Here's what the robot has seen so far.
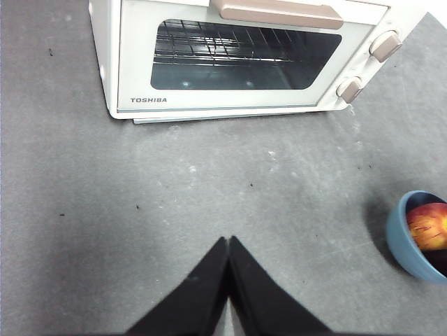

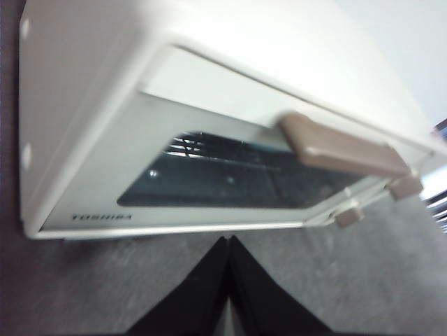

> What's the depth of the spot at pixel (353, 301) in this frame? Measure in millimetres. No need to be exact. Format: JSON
{"value_mm": 440}
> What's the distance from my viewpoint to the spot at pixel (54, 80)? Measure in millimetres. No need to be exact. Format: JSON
{"value_mm": 175}
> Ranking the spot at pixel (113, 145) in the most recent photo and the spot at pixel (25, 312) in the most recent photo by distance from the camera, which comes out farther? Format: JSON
{"value": "spot at pixel (25, 312) in the most recent photo"}
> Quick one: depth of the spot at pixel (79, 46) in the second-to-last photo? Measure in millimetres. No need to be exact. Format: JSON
{"value_mm": 456}
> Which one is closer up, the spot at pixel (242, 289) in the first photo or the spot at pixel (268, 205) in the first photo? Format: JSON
{"value": "spot at pixel (242, 289) in the first photo"}
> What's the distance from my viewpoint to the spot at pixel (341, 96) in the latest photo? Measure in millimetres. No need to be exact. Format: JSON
{"value_mm": 177}
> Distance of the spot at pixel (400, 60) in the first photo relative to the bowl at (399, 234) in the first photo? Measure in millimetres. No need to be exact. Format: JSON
{"value_mm": 531}
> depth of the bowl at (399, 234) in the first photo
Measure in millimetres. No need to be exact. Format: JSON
{"value_mm": 384}
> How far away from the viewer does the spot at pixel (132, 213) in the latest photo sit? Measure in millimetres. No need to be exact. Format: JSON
{"value_mm": 226}
